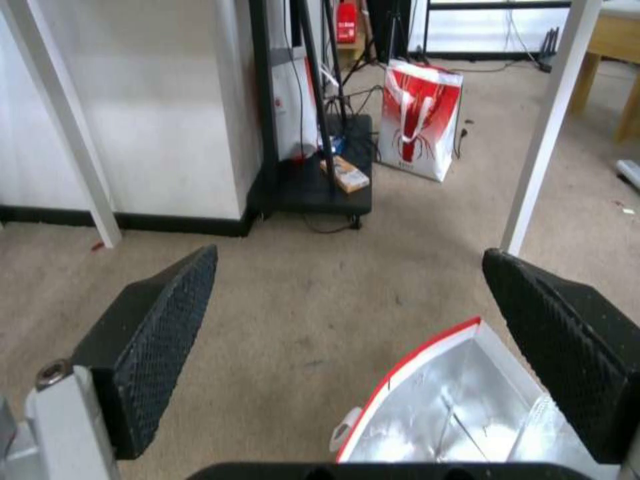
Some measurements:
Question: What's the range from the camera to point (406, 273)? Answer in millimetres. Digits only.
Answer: 923

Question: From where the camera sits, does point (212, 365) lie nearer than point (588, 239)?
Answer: Yes

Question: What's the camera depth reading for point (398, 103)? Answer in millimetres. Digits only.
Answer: 1223

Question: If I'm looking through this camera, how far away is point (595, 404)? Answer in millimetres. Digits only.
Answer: 75

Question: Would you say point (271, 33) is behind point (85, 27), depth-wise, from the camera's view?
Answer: Yes

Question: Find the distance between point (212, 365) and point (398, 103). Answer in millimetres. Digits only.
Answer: 949

